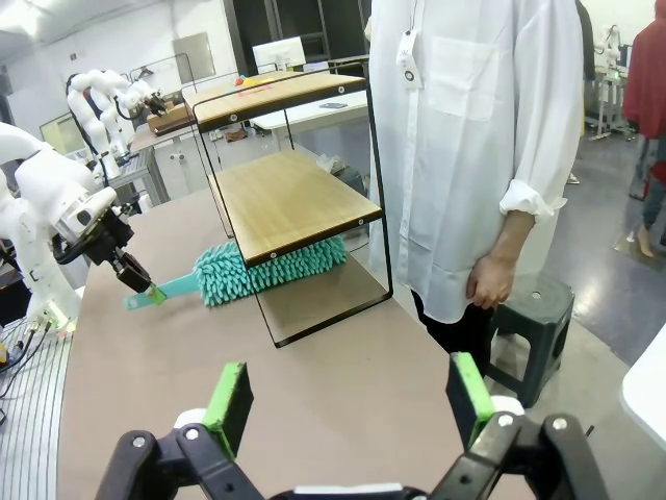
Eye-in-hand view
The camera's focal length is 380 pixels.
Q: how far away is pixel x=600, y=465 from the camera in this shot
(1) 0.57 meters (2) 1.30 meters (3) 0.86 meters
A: 3
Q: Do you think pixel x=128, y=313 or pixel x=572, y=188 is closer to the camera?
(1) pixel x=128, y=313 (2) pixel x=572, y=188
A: 1
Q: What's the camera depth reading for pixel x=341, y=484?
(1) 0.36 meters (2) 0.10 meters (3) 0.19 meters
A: 1
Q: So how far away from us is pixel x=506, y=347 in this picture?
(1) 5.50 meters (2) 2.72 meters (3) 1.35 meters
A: 3
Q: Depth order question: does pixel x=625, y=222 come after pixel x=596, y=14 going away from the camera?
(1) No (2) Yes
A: 1
